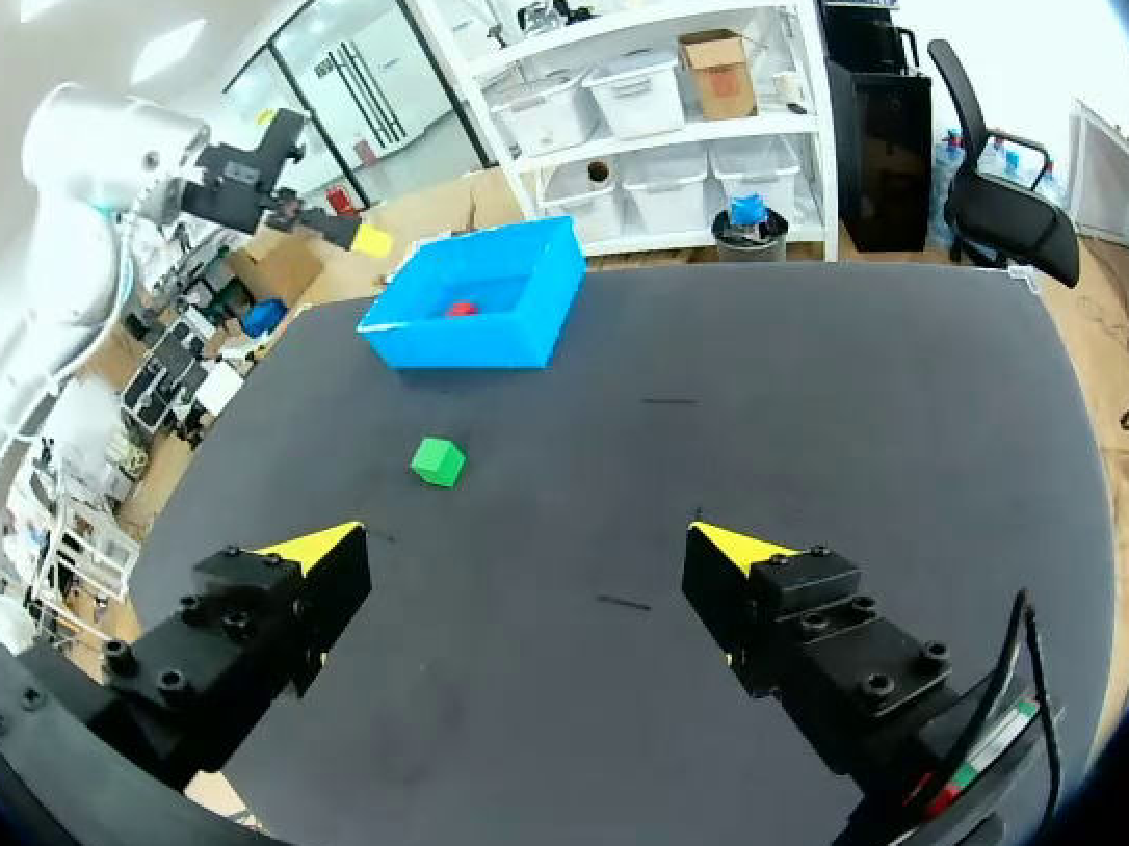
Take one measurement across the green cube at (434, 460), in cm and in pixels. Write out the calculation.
Physical size ≈ 4.3 cm
Edge pixels: (414, 455), (462, 469)
Size in pixels = √((462 − 414)² + (469 − 455)²) = 50 px
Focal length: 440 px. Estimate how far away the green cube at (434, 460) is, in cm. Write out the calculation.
Depth = focal length × physical size ÷ size in pixels = 440 × 4.3 ÷ 50 = 37.8 cm
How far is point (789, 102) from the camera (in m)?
1.042
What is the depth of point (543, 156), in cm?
138.6
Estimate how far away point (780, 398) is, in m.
0.300
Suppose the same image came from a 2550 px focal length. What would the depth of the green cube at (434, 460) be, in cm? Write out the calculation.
Depth = focal length × physical size ÷ size in pixels = 2550 × 4.3 ÷ 50 = 219.3 cm
